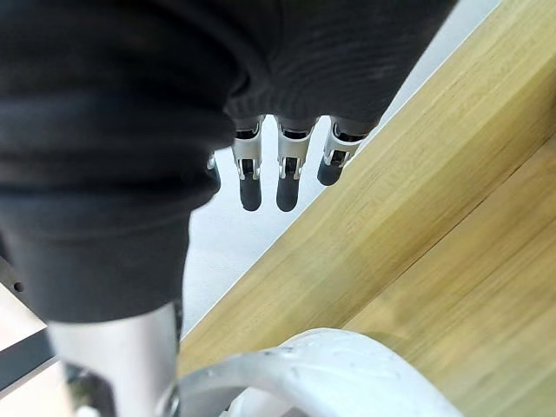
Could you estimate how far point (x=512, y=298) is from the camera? 4.0 in.
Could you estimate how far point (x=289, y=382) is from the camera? 4.1 in.
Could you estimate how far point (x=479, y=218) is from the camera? 5.5 in.
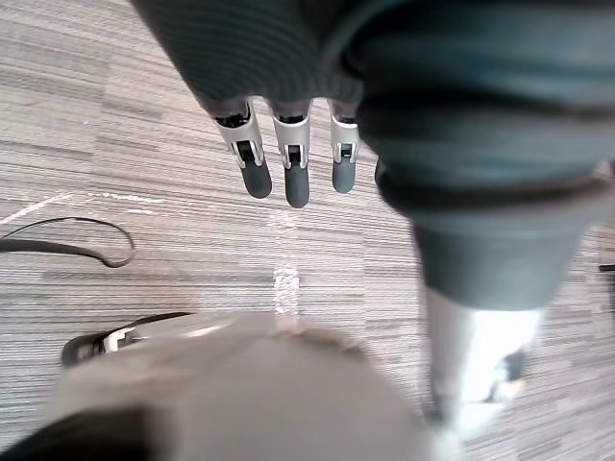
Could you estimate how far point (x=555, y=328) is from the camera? 37.6 in.
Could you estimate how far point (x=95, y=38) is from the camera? 19.6 in.
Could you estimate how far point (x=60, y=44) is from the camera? 18.7 in.
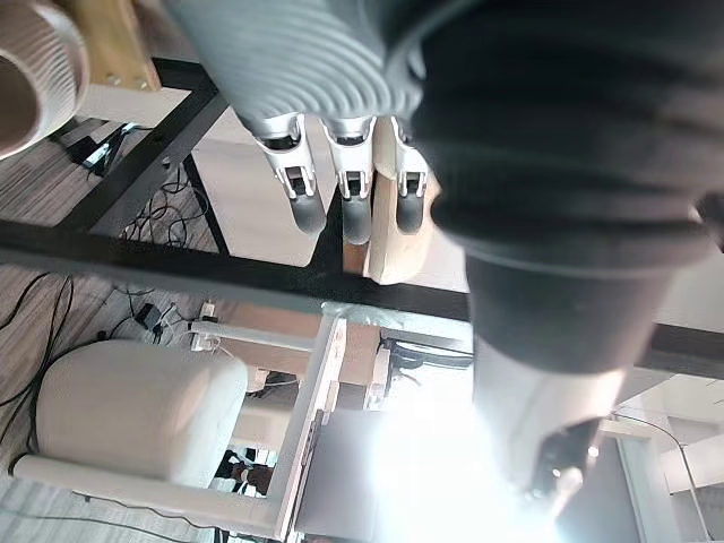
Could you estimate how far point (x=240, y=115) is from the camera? 3.5 in.
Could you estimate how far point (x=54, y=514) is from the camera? 37.1 in.
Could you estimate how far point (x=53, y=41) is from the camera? 11.5 in.
